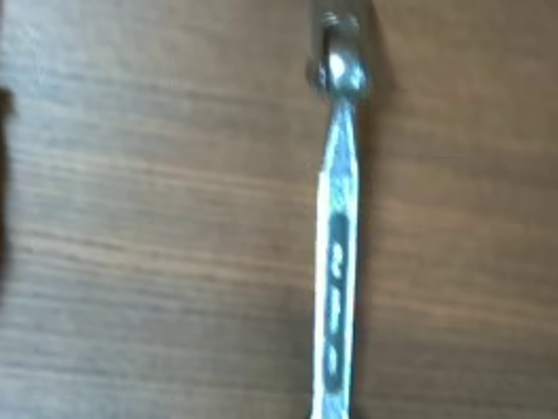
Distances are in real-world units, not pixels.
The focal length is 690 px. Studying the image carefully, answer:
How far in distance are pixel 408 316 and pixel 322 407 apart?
3.7cm

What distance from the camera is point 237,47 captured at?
19.5cm

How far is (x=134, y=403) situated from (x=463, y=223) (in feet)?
0.370

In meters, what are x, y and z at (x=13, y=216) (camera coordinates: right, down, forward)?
(-0.077, 0.002, 0.202)

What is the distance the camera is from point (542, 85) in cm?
19.6

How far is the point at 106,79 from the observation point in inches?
7.73

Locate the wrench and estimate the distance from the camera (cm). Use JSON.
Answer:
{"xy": [337, 231], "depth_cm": 18.7}

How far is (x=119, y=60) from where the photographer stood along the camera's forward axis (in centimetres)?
19.5

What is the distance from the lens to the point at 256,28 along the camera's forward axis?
0.194 metres

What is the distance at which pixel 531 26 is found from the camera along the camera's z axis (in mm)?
193

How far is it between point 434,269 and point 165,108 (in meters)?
0.092

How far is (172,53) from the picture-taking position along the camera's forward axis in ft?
0.640

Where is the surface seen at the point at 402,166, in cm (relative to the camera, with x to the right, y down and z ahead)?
(3.6, -1.3, 19.9)

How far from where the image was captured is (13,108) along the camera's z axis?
198 millimetres

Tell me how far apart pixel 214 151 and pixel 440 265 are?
0.075 m
